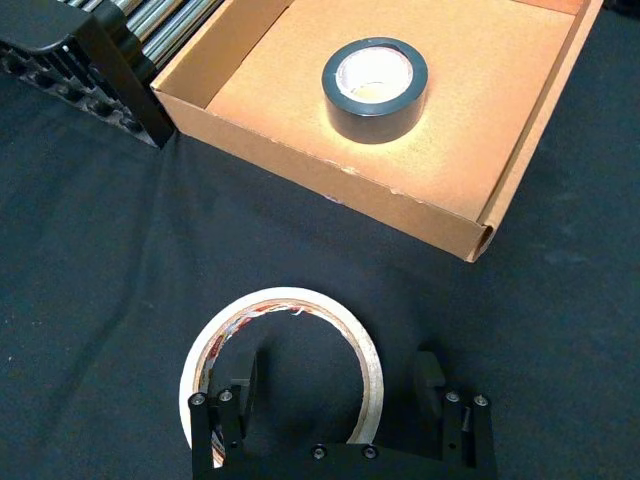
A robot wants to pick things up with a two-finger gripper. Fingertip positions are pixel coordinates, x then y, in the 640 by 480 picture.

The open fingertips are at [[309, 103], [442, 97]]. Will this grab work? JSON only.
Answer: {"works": true}

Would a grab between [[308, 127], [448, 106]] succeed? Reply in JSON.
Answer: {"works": true}

